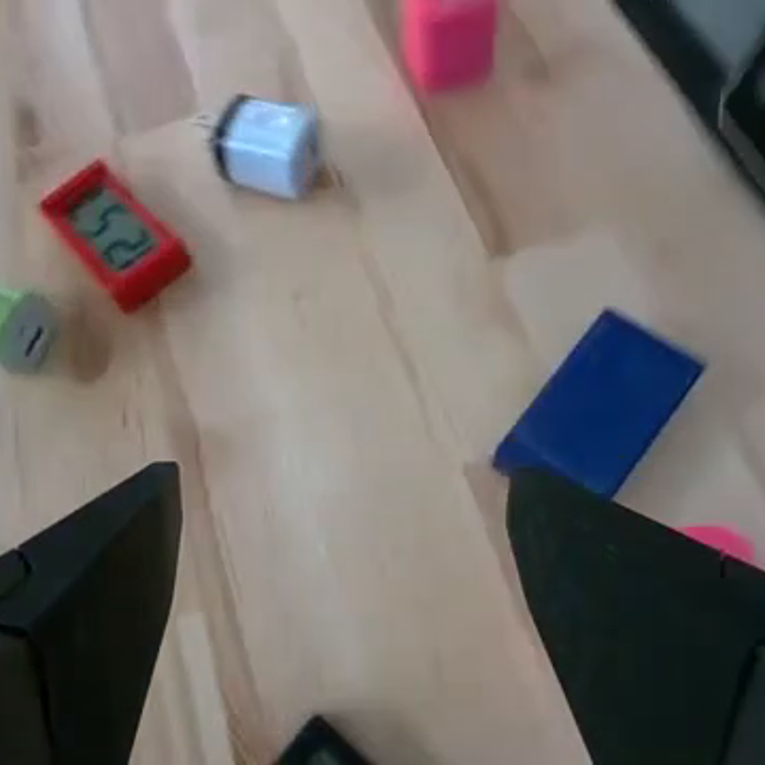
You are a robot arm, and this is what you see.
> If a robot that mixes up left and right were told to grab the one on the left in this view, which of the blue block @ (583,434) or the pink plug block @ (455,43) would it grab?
The blue block.
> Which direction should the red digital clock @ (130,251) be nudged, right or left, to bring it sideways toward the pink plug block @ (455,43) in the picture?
Right.
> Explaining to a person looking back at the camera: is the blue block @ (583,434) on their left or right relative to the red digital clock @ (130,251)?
Left.
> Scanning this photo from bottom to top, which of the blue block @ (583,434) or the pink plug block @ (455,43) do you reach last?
The pink plug block.
